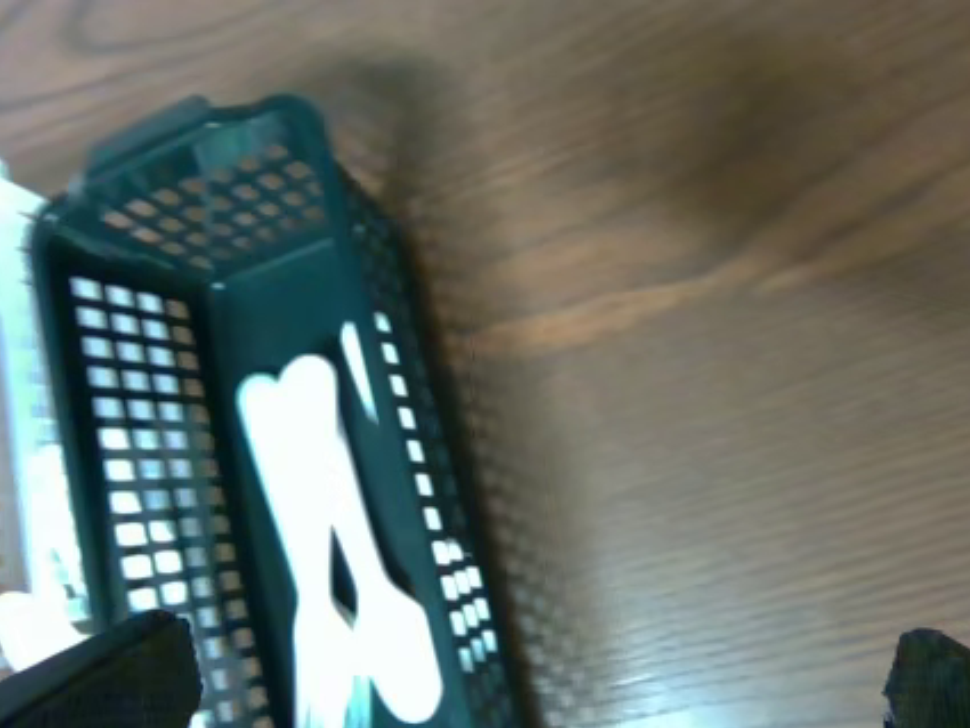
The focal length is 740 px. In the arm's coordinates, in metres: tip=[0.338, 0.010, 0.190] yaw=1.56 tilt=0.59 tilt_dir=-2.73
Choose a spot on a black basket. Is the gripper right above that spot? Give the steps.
Black basket: at (215, 247)
Where the gripper would land: (676, 553)
Offset right in the picture ≈ -0.189 m
Offset up in the picture ≈ 0.127 m
Picture right, in the arm's axes = (cos(yaw), sin(yaw)) = (cos(1.56), sin(1.56)) = (0.011, 1.000)
Picture up, in the arm's axes = (-sin(yaw), cos(yaw)) = (-1.000, 0.011)
Move = offset right × picture right + offset up × picture up = -0.189 × (0.011, 1.000) + 0.127 × (-1.000, 0.011) = (-0.129, -0.188) m
Target = tip + move = (0.338, 0.010) + (-0.129, -0.188) = (0.209, -0.178) m
Length of the move = √((-0.129)² + (-0.188)²) = 0.228 m
Lined up (within 0.02 m)? 0.228 ≥ 0.02, so no
